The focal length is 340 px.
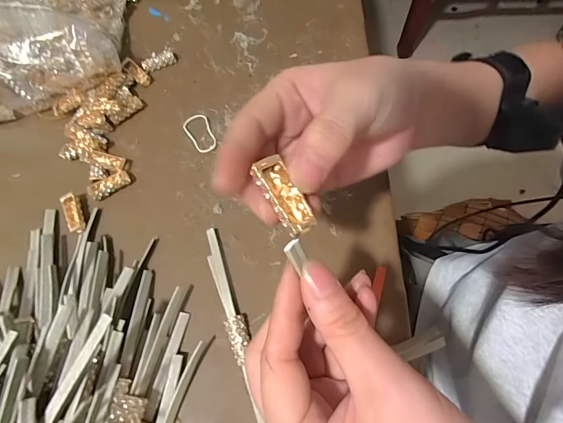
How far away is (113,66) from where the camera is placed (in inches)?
13.96

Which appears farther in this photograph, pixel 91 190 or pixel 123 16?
pixel 123 16

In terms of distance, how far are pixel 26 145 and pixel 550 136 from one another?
1.484 feet

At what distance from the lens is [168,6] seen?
1.387 feet

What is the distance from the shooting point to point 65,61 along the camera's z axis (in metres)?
0.33

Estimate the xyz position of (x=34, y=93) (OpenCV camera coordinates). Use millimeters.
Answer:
(-240, -114, 341)

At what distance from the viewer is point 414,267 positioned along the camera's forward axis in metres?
0.45

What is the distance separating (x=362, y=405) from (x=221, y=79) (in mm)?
339

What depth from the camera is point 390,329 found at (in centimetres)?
26.4

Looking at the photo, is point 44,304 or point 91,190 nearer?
point 44,304

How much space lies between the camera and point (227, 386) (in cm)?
25.1

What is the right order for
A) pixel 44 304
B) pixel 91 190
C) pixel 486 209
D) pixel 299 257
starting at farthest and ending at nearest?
1. pixel 486 209
2. pixel 91 190
3. pixel 44 304
4. pixel 299 257

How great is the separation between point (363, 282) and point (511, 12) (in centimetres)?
179.7

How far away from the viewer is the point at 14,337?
22.4 centimetres

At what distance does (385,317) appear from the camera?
0.881 feet

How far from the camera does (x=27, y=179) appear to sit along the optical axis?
33.2 centimetres

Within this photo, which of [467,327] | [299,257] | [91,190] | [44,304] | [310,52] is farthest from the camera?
[310,52]

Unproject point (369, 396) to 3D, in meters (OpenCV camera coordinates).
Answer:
(0.033, 0.070, 0.129)

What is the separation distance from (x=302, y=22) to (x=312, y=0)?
4.3cm

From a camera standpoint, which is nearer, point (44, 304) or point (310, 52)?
point (44, 304)

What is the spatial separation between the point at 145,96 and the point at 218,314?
24.1 centimetres

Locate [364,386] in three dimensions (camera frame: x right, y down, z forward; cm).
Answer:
(3.2, 6.7, 13.0)

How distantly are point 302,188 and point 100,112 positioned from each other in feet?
0.91
